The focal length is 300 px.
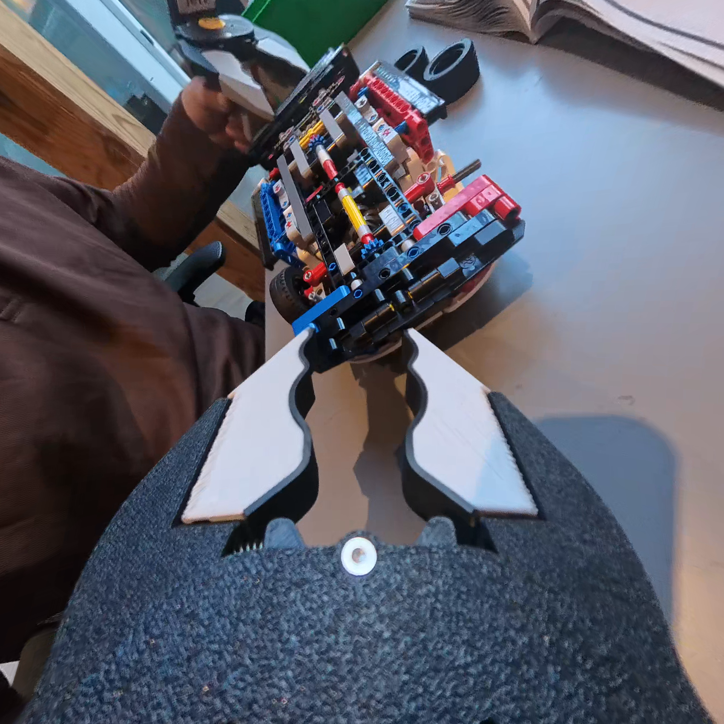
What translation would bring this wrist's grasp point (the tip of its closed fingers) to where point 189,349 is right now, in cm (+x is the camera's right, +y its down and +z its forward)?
(-19.9, 0.0, 19.9)

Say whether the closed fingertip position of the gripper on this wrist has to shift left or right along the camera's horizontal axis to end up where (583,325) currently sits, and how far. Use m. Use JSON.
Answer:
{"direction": "right", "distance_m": 0.102}

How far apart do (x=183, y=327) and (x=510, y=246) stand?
362 millimetres

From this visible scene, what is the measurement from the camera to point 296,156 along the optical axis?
0.216 meters

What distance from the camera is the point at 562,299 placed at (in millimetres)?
149

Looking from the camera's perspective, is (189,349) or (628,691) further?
(189,349)

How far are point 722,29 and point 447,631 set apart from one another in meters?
0.265

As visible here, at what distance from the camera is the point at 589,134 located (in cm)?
17.6

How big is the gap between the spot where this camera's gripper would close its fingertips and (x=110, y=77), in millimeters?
5124

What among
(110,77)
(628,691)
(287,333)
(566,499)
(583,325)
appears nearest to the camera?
(628,691)

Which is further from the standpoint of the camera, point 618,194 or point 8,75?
point 8,75

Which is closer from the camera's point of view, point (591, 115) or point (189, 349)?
point (591, 115)

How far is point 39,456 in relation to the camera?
0.227 metres

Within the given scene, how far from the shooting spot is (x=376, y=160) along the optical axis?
168mm

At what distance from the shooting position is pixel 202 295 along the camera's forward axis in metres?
2.185

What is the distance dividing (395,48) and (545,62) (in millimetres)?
250

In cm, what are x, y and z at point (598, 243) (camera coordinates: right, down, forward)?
(11.7, -5.8, 15.0)

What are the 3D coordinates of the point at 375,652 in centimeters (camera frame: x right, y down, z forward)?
(0.2, 4.0, 4.1)

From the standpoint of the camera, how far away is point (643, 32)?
0.517ft

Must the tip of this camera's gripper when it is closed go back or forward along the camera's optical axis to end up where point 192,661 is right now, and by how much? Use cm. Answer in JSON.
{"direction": "back", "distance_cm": 11.2}

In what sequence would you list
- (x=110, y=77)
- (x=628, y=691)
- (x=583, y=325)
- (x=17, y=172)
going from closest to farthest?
(x=628, y=691)
(x=583, y=325)
(x=17, y=172)
(x=110, y=77)

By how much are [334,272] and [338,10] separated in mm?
554

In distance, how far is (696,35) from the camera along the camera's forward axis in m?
0.145

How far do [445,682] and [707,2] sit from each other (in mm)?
289

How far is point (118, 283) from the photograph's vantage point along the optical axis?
33.7cm

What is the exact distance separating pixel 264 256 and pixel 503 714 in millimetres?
255

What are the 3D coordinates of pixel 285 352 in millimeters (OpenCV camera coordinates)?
(-29, -3, 115)
